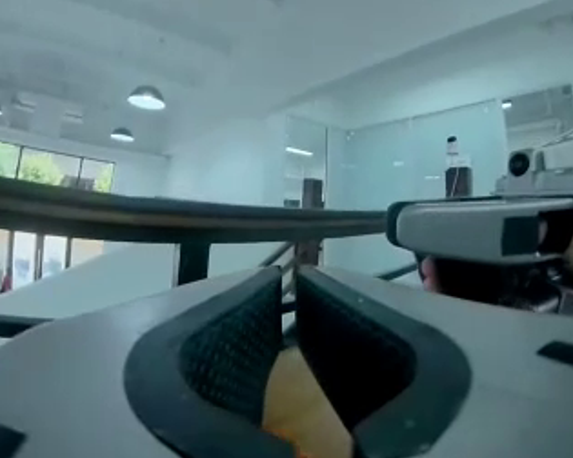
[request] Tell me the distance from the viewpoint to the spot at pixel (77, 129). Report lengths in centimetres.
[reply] 576.9cm
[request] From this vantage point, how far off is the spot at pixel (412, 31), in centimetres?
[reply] 191.6cm
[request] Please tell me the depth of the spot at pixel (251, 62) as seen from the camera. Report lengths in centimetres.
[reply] 393.7cm
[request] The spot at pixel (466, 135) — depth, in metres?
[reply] 3.770m
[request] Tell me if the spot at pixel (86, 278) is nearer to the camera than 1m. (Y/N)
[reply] N
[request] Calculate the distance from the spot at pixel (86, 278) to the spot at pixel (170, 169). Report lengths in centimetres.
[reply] 605.9cm
